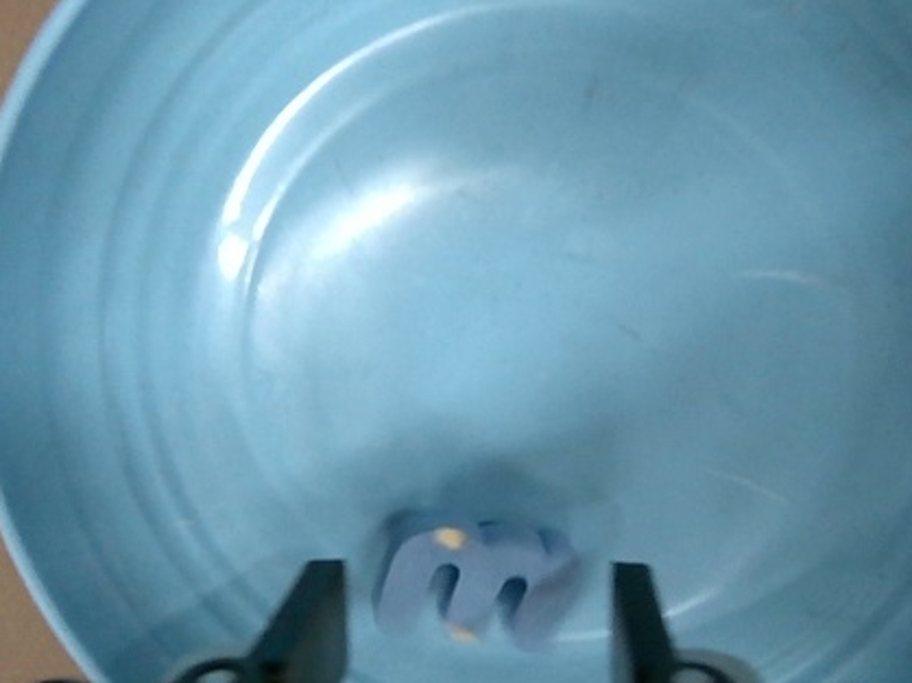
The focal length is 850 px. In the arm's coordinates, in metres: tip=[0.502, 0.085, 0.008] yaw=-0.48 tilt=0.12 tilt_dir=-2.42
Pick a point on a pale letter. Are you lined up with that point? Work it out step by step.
Pale letter: at (470, 577)
Going straight down, the gripper lands at: (478, 620)
Gap right in the image ~ -0.001 m
Gap up in the image ~ 0.010 m
Image right, in the arm's axes = (cos(yaw), sin(yaw)) = (cos(-0.48), sin(-0.48)) = (0.887, -0.462)
Image up, in the arm's axes = (-sin(yaw), cos(yaw)) = (0.462, 0.887)
Move = gap right * image right + gap up * image up = -0.001 * (0.887, -0.462) + 0.010 * (0.462, 0.887) = (0.004, 0.009) m
Goal = tip + move = (0.502, 0.085) + (0.004, 0.009) = (0.506, 0.094) m
Distance to move = sqrt(0.004**2 + 0.009**2) = 0.010 m
Lined up (within 0.02 m)? 0.010 < 0.02, so yes
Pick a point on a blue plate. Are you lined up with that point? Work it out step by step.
Blue plate: at (806, 219)
Going straight down, the gripper lands at: (478, 620)
Gap right in the image ~ 0.062 m
Gap up in the image ~ 0.080 m
Image right, in the arm's axes = (cos(yaw), sin(yaw)) = (cos(-0.48), sin(-0.48)) = (0.887, -0.462)
Image up, in the arm's axes = (-sin(yaw), cos(yaw)) = (0.462, 0.887)
Move = gap right * image right + gap up * image up = 0.062 * (0.887, -0.462) + 0.080 * (0.462, 0.887) = (0.092, 0.042) m
Goal = tip + move = (0.502, 0.085) + (0.092, 0.042) = (0.594, 0.127) m
Distance to move = sqrt(0.092**2 + 0.042**2) = 0.101 m
Lined up (within 0.02 m)? 0.101 >= 0.02, so no
